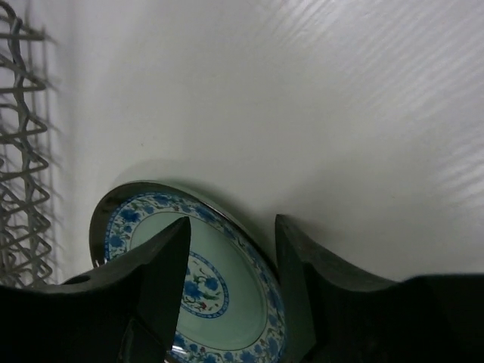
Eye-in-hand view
the rack located at (19,151) left/right of gripper	Left
sideways alignment to the small dark-rimmed plate located at (227,291)	Left 0.4 centimetres
